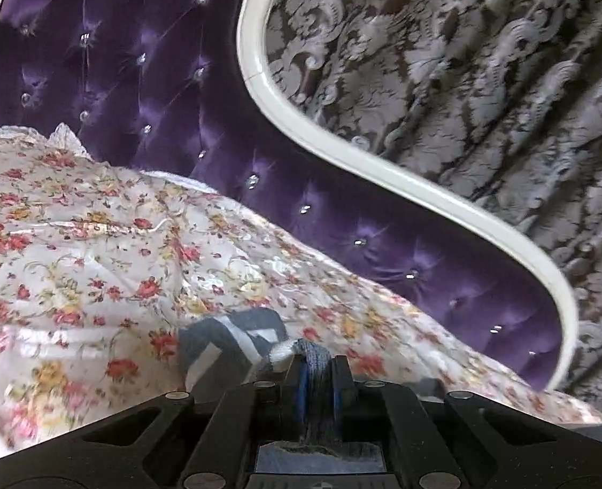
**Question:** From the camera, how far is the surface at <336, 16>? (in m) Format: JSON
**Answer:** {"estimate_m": 0.522}

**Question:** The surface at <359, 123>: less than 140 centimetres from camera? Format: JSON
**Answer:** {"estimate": true}

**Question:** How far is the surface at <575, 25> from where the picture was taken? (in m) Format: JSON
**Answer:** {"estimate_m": 0.425}

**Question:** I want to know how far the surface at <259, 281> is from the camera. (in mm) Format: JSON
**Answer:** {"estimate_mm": 440}

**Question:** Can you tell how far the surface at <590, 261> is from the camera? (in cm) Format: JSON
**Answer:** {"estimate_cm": 58.0}

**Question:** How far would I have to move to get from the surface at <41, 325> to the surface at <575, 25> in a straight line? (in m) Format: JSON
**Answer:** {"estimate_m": 0.741}

